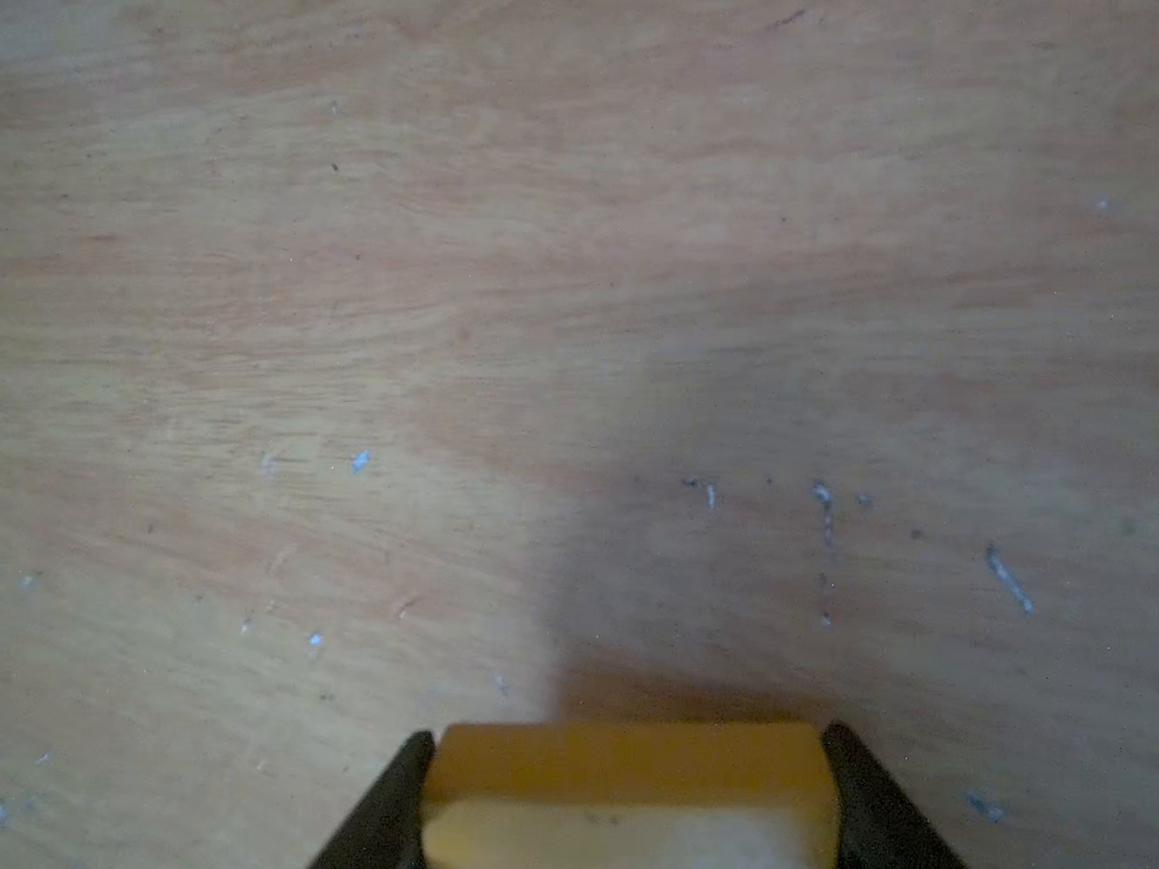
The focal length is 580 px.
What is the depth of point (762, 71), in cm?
12.3
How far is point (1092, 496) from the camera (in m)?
0.094
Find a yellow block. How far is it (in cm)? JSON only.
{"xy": [600, 835], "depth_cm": 7.8}
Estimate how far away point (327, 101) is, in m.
0.163
